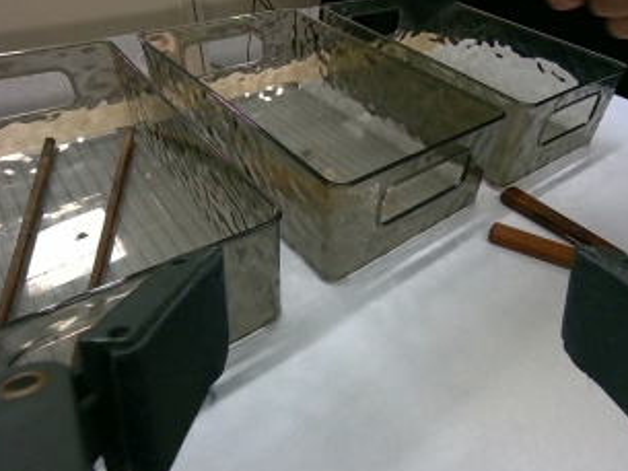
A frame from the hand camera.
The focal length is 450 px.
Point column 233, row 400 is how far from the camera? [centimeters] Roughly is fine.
22

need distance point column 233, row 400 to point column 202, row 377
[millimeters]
148

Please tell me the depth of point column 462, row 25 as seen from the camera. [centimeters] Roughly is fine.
50

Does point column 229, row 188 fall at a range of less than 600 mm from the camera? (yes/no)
yes

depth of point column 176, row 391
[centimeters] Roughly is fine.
8

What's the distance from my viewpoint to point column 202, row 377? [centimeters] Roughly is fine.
9

